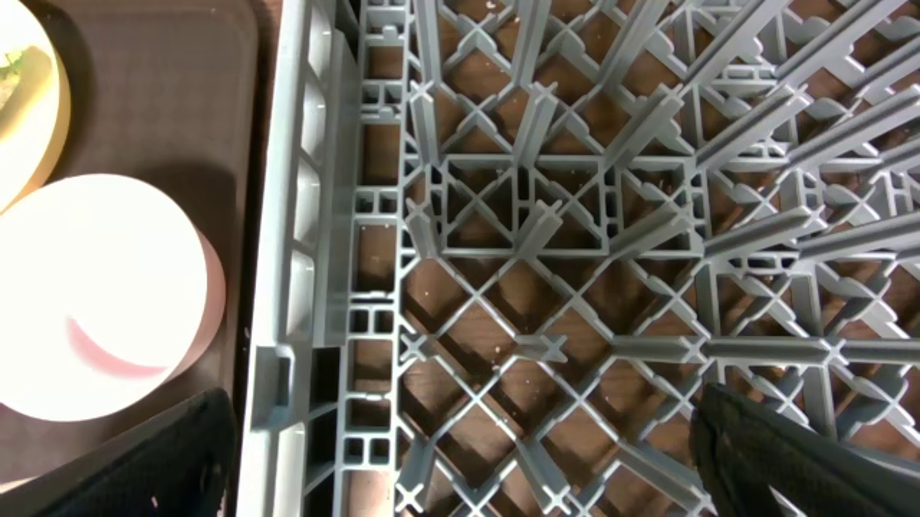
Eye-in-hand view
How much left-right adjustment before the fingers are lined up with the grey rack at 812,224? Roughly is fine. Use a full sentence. Seen from the wrist camera, the grey rack at 812,224 is offset from the fingertips by 14 cm to the right.
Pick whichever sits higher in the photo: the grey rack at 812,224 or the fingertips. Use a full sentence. In the photo, the grey rack at 812,224 appears higher than the fingertips.
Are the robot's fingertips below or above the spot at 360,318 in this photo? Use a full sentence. In the photo, the robot's fingertips are below the spot at 360,318.
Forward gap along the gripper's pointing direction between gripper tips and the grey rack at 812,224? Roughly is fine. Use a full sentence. Looking down the gripper's axis, the fingertips are behind the grey rack at 812,224 by 10 cm.
